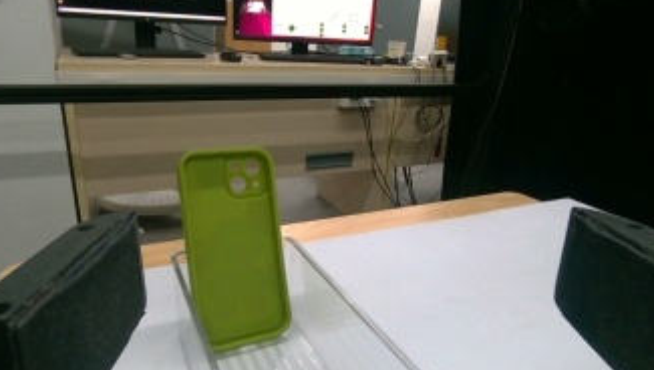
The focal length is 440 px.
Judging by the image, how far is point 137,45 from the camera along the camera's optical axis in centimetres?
174.7

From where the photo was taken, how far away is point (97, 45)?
74.20 inches

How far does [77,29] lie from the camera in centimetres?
183.3

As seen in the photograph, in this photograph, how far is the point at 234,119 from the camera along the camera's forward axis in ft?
5.010

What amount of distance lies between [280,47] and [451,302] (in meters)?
1.755

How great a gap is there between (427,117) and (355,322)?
1741 millimetres

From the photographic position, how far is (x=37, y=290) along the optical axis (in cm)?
5.9

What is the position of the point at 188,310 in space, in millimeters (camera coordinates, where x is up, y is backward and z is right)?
(-79, -268, -88)

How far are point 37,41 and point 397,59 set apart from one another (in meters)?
1.407

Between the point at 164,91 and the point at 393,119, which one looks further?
the point at 393,119

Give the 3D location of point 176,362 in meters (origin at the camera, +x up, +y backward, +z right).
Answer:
(-0.132, -0.314, -0.112)

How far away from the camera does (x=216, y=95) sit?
3.725 ft

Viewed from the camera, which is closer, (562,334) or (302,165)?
(562,334)

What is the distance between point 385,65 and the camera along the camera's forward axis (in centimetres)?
184.3

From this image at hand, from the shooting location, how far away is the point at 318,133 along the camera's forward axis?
1.706 m

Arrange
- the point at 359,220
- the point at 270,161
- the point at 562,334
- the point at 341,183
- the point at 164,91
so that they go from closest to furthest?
the point at 270,161, the point at 562,334, the point at 359,220, the point at 164,91, the point at 341,183

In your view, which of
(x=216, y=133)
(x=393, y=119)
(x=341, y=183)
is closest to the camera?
(x=216, y=133)

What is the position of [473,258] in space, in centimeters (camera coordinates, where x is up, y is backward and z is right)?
(-8.5, -51.0, 16.9)

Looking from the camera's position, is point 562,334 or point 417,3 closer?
point 562,334

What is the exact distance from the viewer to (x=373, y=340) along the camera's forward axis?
0.844ft

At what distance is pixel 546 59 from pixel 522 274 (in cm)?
130.8

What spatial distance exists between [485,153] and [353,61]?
2.154ft

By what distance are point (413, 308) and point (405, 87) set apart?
3.617 ft
